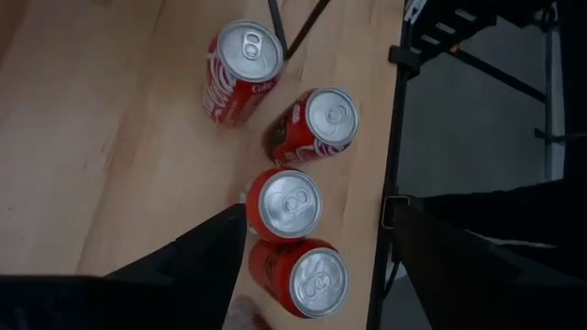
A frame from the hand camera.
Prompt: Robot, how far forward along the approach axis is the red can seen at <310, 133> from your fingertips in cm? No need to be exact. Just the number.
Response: 15

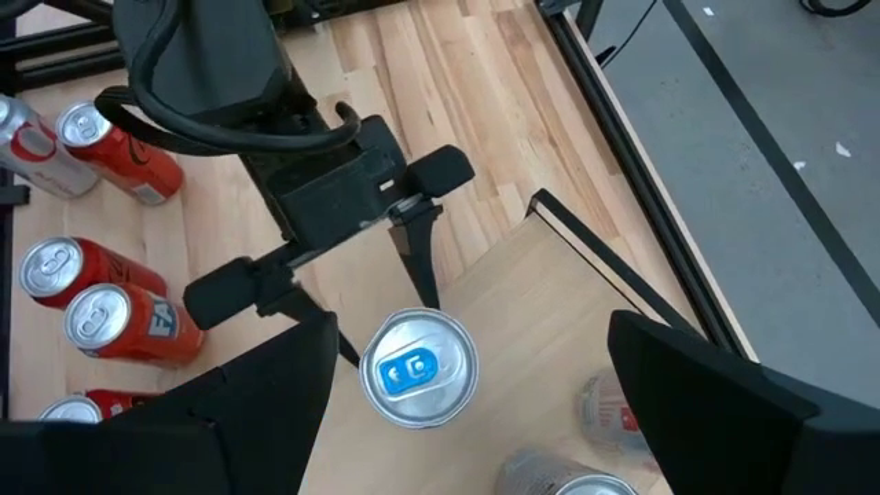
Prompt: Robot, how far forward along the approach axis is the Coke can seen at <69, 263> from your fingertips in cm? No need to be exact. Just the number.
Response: 25

